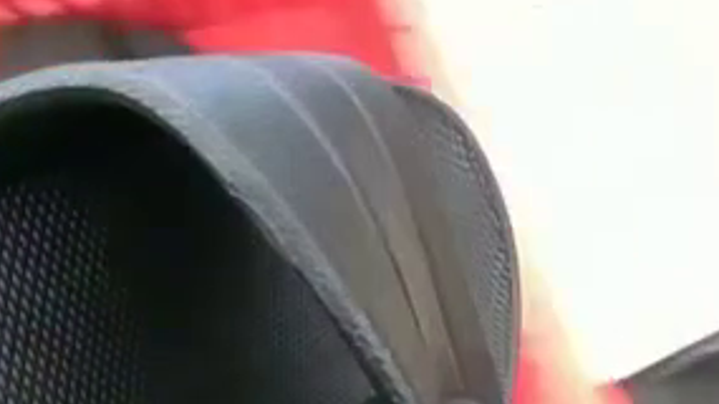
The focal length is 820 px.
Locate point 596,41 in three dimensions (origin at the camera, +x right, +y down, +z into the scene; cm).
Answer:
(18.0, -12.0, 63.5)

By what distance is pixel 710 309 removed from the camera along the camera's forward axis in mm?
501

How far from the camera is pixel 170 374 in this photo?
138 millimetres

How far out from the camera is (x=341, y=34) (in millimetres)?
637

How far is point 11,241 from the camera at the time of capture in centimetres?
12.4

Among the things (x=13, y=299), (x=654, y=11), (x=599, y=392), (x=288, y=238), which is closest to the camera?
(x=288, y=238)

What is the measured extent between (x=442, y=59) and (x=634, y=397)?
22.0 cm

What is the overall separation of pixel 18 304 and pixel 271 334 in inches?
1.70

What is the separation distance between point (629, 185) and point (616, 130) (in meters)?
0.048

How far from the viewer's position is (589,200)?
55.3 centimetres

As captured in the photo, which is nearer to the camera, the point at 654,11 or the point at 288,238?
the point at 288,238

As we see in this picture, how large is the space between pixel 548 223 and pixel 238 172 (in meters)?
0.474

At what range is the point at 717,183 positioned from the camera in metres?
0.554

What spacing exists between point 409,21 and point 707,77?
32.4 cm

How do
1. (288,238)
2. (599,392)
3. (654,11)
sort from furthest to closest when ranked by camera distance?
(654,11) → (599,392) → (288,238)

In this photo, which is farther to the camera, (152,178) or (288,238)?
(152,178)

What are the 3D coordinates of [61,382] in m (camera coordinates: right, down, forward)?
(-0.047, 0.028, 0.126)

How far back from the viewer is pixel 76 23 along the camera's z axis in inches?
23.18

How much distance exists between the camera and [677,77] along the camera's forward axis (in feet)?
1.997

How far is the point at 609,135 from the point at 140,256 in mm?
496

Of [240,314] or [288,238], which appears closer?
[288,238]

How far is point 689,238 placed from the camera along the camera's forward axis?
532mm

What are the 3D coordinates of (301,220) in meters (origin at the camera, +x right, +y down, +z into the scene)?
(-0.007, 0.002, 0.094)
